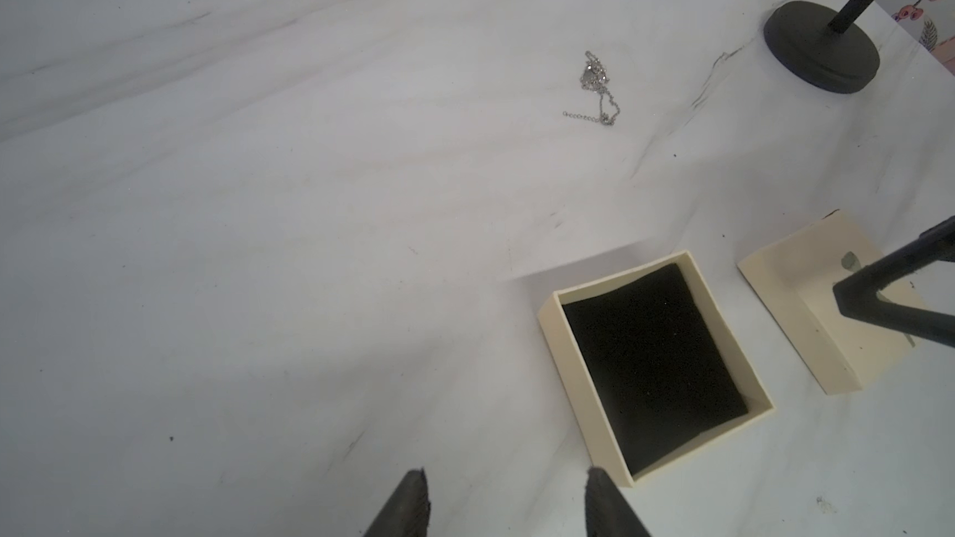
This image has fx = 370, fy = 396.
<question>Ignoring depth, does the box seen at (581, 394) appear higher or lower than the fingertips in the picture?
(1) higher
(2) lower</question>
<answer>(1) higher</answer>
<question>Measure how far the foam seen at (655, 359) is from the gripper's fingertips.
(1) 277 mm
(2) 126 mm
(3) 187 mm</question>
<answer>(2) 126 mm</answer>
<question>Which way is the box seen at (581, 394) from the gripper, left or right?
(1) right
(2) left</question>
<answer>(1) right</answer>
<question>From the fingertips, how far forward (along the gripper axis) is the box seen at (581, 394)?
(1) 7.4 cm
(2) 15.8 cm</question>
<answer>(1) 7.4 cm</answer>
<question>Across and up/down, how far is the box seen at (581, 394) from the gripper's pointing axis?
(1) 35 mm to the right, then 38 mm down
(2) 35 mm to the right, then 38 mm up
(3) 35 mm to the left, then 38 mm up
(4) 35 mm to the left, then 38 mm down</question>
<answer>(1) 35 mm to the right, then 38 mm down</answer>
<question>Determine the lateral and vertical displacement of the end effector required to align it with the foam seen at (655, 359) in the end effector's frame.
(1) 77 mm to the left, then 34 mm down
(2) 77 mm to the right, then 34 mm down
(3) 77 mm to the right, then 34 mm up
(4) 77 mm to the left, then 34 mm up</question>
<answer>(2) 77 mm to the right, then 34 mm down</answer>
